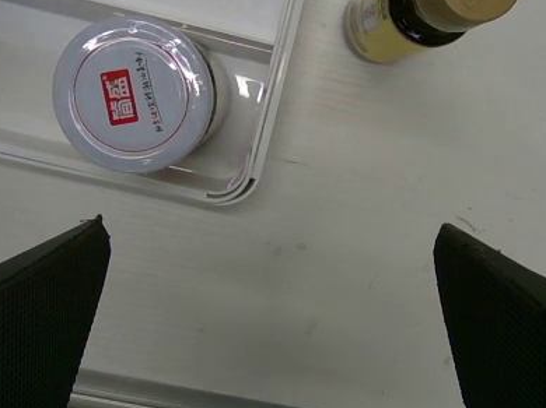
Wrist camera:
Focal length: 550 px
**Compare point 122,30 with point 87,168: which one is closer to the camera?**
point 122,30

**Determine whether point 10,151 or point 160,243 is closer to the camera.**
point 10,151

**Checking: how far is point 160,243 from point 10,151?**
9.8 cm

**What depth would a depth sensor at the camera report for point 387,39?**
23.3 cm

